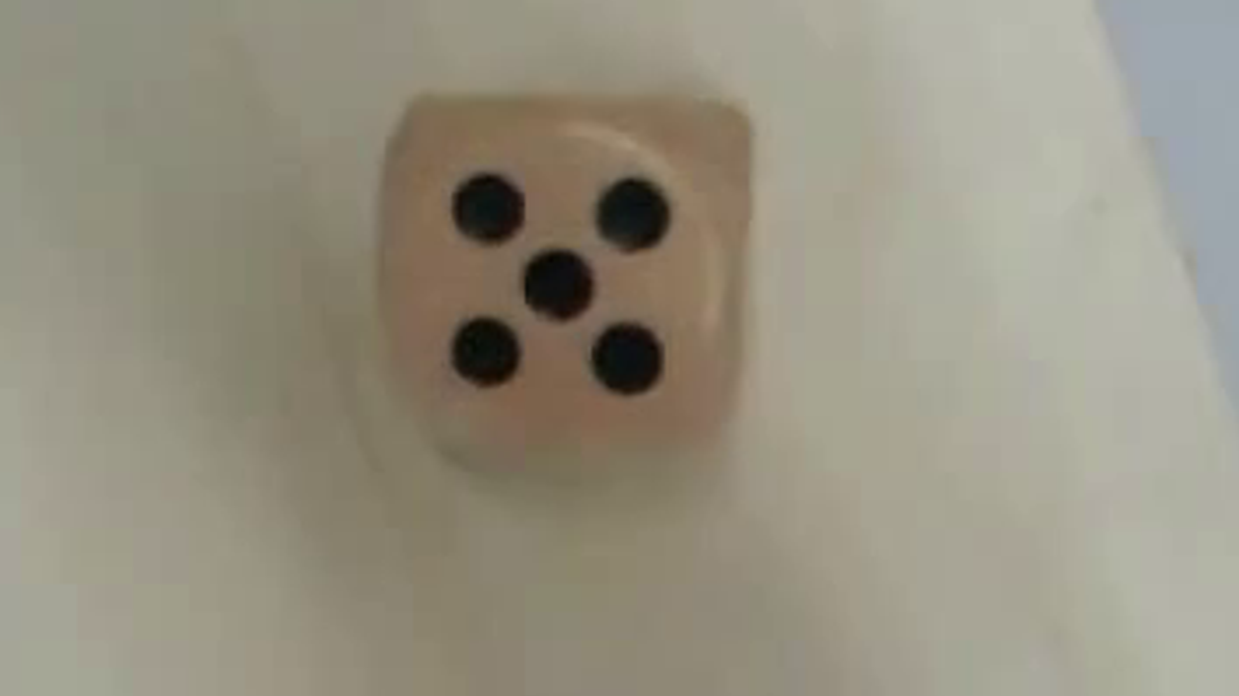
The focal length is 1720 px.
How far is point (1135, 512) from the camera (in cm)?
16.3
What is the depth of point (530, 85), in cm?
16.1
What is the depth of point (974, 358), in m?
0.16
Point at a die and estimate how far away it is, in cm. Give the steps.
Location: (565, 236)
Edge pixels: (379, 279), (743, 279)
Apparent span = 743 - 379 = 364 px
Actual span ≈ 2.9 cm
Depth = focal length · actual span / apparent span = 1720 · 2.9 / 364 = 13.7 cm
